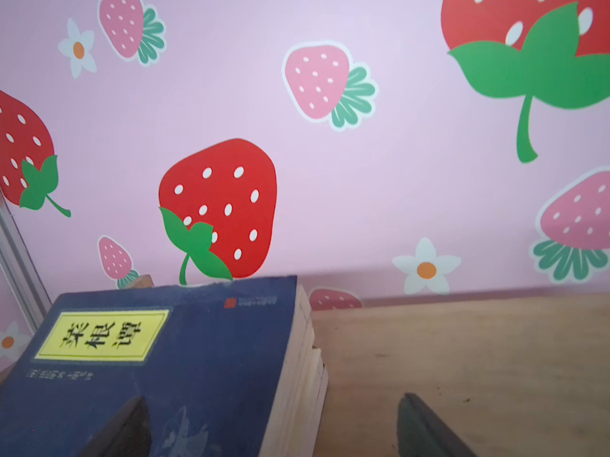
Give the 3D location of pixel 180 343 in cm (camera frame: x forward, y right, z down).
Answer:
(16.1, -6.6, 5.7)

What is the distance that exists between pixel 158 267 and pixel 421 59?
0.412m

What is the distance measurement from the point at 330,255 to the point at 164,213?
23.4cm

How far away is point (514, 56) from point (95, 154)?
491 mm

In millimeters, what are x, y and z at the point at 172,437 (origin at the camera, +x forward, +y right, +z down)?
(125, -55, 80)

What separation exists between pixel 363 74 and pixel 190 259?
0.310 m

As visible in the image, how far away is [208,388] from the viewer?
139mm

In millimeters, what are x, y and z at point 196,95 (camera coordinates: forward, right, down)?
(366, -129, -146)

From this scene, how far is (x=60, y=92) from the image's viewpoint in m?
0.413

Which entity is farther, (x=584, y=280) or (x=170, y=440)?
(x=584, y=280)

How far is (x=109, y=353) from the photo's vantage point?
170mm

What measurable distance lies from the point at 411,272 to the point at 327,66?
219mm

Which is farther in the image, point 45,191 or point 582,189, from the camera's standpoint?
point 45,191

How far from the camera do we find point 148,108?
1.270 ft

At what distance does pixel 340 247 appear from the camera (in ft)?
1.229

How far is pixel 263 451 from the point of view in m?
0.115

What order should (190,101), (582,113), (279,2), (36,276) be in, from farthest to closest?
(36,276)
(190,101)
(279,2)
(582,113)

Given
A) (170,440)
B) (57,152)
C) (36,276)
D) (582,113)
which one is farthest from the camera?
(36,276)

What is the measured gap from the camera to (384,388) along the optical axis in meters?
0.187

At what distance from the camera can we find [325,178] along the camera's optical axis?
354mm

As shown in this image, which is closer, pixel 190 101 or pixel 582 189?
pixel 582 189

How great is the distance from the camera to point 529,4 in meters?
0.268

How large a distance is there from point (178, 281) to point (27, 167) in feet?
0.984
